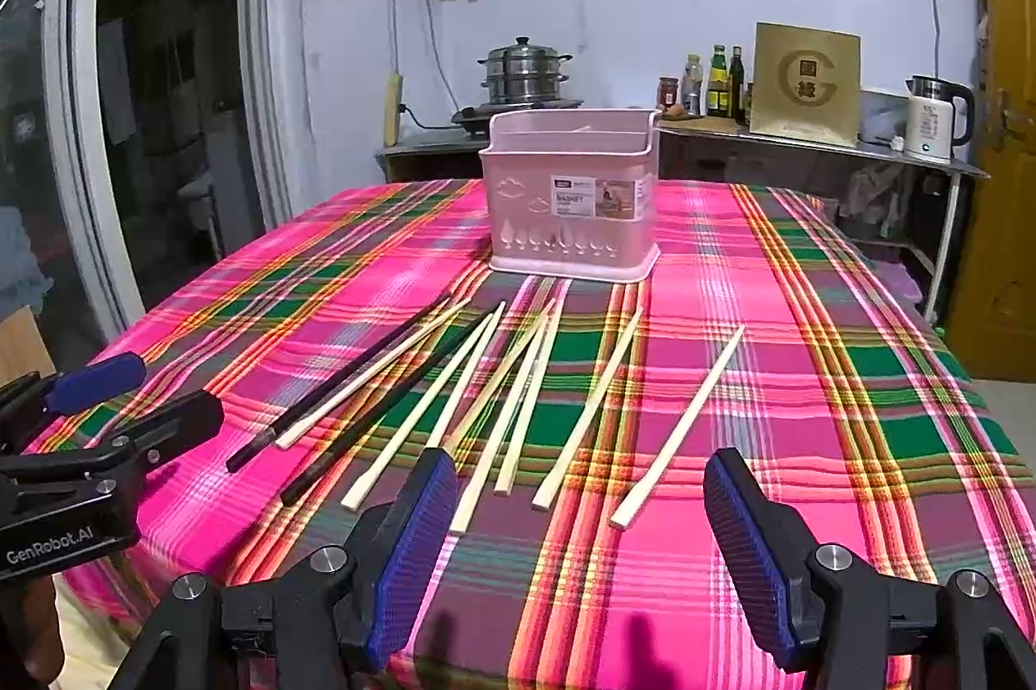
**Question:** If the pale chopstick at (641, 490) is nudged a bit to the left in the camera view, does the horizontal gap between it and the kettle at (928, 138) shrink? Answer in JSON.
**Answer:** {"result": "no"}

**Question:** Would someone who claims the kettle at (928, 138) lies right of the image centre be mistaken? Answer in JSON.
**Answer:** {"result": "no"}

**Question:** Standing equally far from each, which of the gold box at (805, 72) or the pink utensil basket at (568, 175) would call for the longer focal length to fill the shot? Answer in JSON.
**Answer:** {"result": "the pink utensil basket"}

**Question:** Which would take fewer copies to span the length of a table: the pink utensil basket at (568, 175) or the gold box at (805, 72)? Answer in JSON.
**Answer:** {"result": "the gold box"}

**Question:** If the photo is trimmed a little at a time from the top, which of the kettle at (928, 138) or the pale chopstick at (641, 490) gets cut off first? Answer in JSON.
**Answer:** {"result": "the kettle"}

